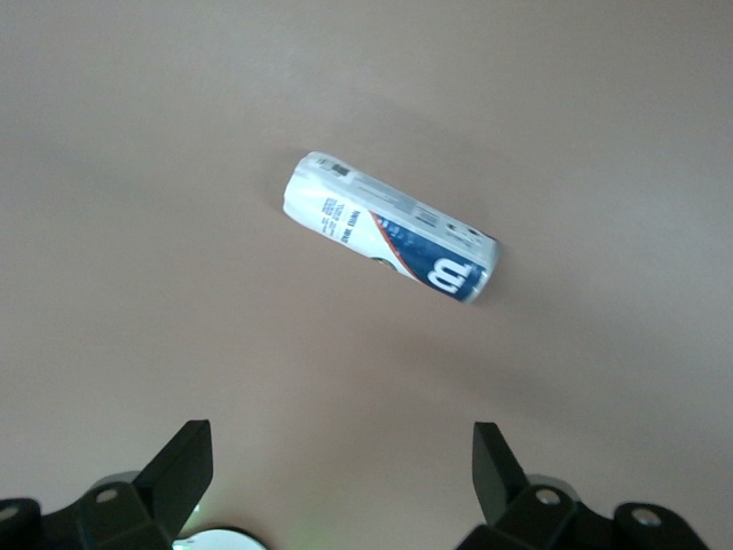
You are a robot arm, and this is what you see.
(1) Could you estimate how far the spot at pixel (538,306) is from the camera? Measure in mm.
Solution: Estimated at 502 millimeters.
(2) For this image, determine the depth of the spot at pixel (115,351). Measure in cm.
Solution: Maybe 55.7 centimeters.
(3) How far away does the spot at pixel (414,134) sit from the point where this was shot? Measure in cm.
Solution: Roughly 46.8 centimeters.
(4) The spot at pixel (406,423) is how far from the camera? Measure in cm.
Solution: 54.9 centimeters or so.
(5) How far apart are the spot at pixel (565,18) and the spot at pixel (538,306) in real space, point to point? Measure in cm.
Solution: Around 29.4 centimeters, point to point.
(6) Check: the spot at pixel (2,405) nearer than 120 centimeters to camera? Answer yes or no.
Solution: Yes
